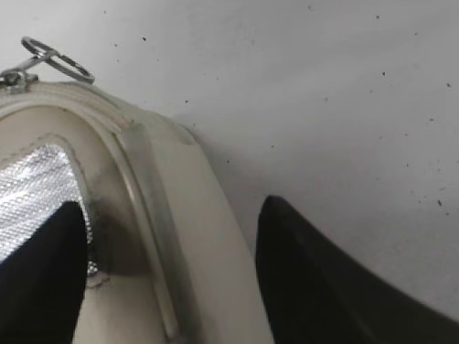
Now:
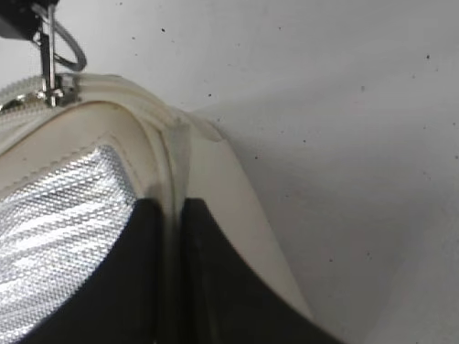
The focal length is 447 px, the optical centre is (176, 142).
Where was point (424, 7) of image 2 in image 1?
[381, 29]
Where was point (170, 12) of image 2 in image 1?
[151, 22]
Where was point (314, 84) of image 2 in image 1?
[282, 95]
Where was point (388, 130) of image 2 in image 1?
[347, 138]
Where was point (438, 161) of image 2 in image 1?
[391, 168]
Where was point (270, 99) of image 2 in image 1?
[242, 107]
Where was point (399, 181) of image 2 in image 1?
[356, 186]
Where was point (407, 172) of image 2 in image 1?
[363, 177]
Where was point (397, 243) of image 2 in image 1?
[353, 243]
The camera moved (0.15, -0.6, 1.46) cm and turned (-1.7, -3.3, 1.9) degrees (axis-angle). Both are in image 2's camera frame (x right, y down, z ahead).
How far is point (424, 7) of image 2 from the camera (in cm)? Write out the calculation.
Same point in image 1: (381, 29)
Lens distortion: small
Without the rotation = (381, 29) rotated by (1.7, 3.3, -1.9) degrees = (411, 4)
Parallax in x = 411 - 424 = -13 px
Pixels from centre = 411 - 176 = 235 px
Depth = (focal length · move right - pixels from centre · move ahead) / parallax = (447 · 0.15 - 235 · 1.46) / (-13) = (67.05 - 343.1) / (-13) = -276.05 / (-13) = 21.2 cm
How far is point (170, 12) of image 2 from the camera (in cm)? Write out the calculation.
Same point in image 1: (151, 22)
Lens distortion: small
Without the rotation = (151, 22) rotated by (1.7, 3.3, -1.9) degrees = (172, 8)
Parallax in y = 8 - 12 = -4 px, too small to triangulate
Depth by eye ≈ 24.6 cm
